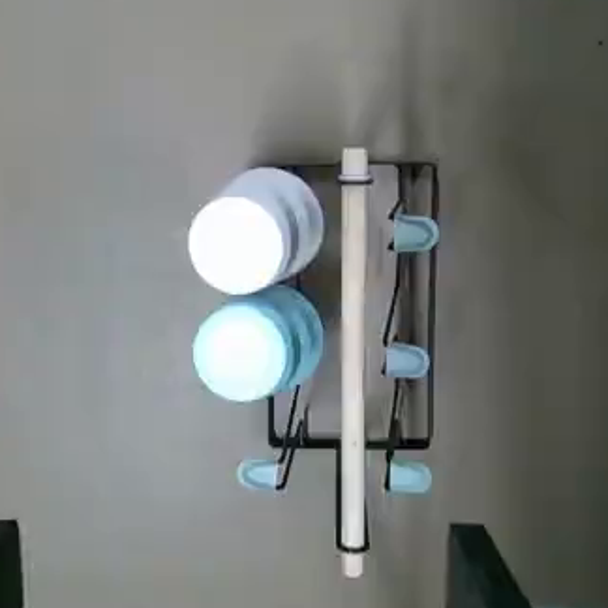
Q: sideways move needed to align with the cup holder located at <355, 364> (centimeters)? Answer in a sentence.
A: The left/right displacement of the cup holder located at <355, 364> relative to the tool tip is 4.8 cm right.
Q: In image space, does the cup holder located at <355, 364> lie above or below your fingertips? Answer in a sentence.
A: In the image, the cup holder located at <355, 364> is above the fingertips.
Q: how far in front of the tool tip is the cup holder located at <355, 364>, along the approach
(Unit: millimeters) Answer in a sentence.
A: The fingertips would come level with the cup holder located at <355, 364> after a forward move of 255 mm.
